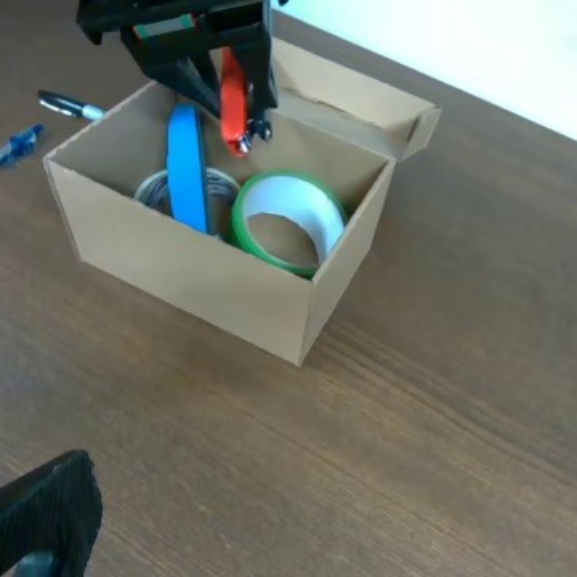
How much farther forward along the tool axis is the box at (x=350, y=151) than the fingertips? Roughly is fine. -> Looks like 32 cm.
